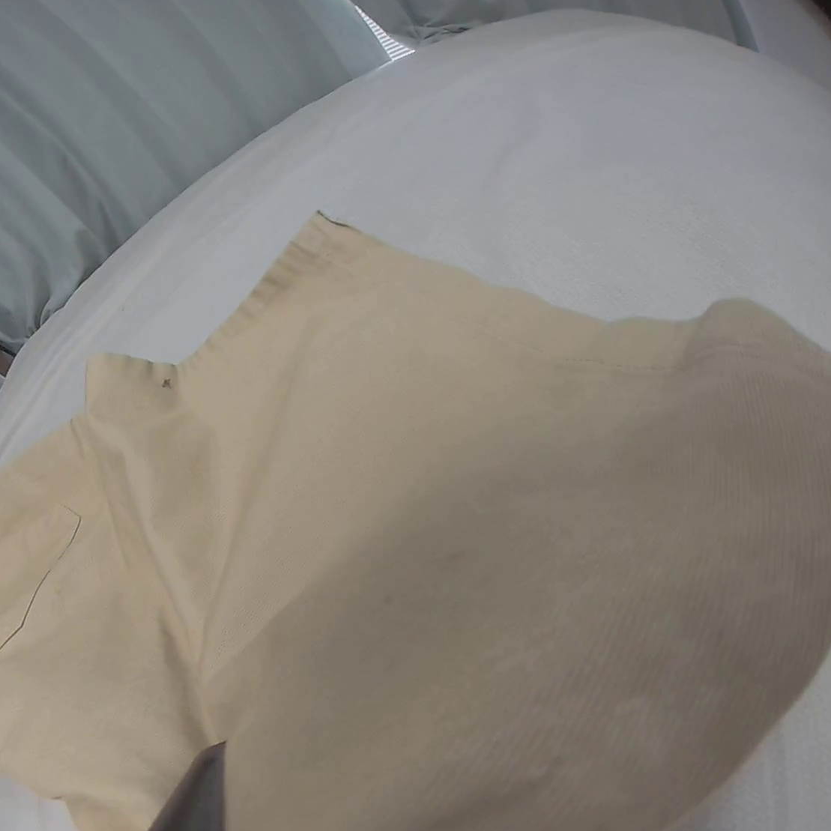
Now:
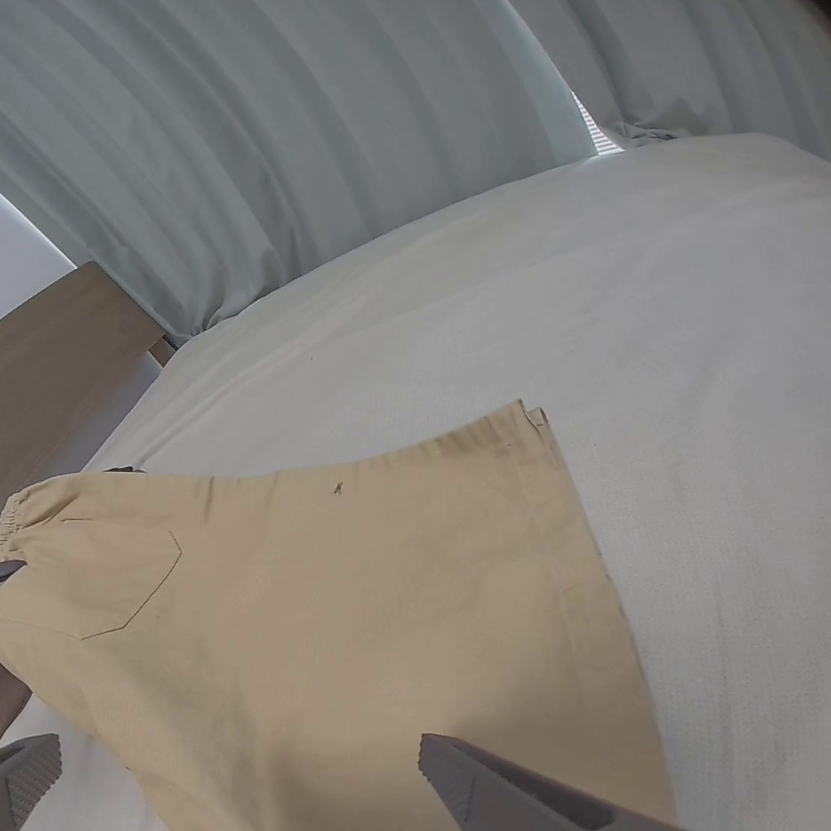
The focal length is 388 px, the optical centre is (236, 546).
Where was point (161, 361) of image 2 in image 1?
[1, 371]
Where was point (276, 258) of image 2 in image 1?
[90, 235]
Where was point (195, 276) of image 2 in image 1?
[14, 276]
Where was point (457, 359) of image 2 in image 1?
[250, 249]
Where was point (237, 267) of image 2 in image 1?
[54, 254]
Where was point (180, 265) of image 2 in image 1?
out of view
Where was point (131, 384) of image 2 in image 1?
out of view
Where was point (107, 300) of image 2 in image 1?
out of view
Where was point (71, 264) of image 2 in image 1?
out of view
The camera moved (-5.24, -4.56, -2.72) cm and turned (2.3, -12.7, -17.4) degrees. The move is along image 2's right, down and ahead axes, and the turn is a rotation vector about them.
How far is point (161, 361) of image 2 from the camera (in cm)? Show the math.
Same point in image 1: (1, 371)
Lens distortion: too large to triangulate
Depth by eye ≈ 131.8 cm
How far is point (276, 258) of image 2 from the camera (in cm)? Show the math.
Same point in image 1: (90, 235)
Lens distortion: too large to triangulate
Depth by eye ≈ 97.7 cm
